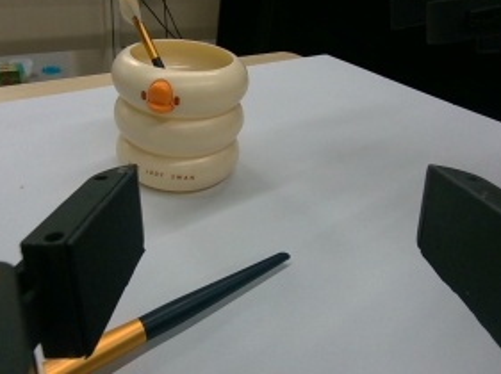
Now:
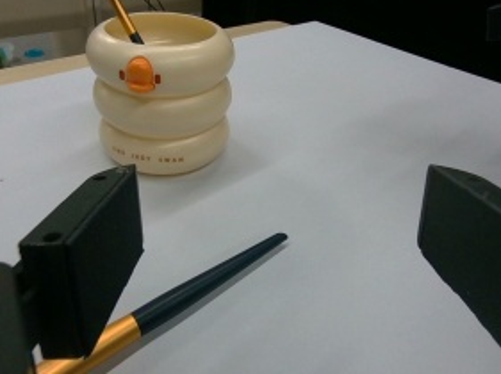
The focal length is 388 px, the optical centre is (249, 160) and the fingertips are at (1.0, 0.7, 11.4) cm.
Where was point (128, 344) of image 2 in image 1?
[133, 347]
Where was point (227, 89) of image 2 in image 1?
[239, 115]
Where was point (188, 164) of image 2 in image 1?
[198, 182]
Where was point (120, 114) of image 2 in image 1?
[138, 132]
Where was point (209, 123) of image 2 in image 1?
[221, 145]
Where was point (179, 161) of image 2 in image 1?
[190, 179]
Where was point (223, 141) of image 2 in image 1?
[233, 163]
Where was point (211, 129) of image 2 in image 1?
[222, 150]
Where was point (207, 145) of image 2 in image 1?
[218, 165]
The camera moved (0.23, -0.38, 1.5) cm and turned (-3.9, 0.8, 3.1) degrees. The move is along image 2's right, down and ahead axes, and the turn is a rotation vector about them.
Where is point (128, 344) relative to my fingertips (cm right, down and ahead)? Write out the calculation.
In image 1: (133, 347)
Lens distortion: small
With the camera's turn undone = (133, 347) rotated by (3.9, -0.8, -3.1) degrees = (140, 322)
Shift in y = 322 - 344 = -22 px
Pixels from centre = 322 - 160 = 162 px
Depth = (focal length * move down - pixels from centre * move ahead) / shift = (388 * (-0.38) - 162 * 1.5) / (-22) = (-147.44 - 243) / (-22) = -390.44 / (-22) = 17.7 cm
Right of the camera = (x - centre x) * depth / focal length = (128 - 249) * 17.7 / 388 = -5.5 cm
Down from the camera = (y - centre y) * depth / focal length = (344 - 160) * 17.7 / 388 = 8.4 cm
Offset = (right, down, depth) - fingertips = (-5.5, 8.4, 17.7) - (1.0, 0.7, 11.4) = (-6.5, 7.7, 6.3) cm
Between the fingers? no
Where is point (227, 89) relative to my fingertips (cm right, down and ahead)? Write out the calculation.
In image 1: (239, 115)
Lens distortion: small
With the camera's turn undone = (239, 115) rotated by (3.9, -0.8, -3.1) degrees = (230, 89)
Shift in x = 230 - 227 = 3 px, too small to triangulate
Depth ~ 29.0 cm
Right of the camera = (x - centre x) * depth / focal length = (227 - 249) * 29.0 / 388 = -1.6 cm
Down from the camera = (y - centre y) * depth / focal length = (89 - 160) * 29.0 / 388 = -5.3 cm
Offset = (right, down, depth) - fingertips = (-1.6, -5.3, 29.0) - (1.0, 0.7, 11.4) = (-2.6, -6.0, 17.6) cm
Between the fingers? no
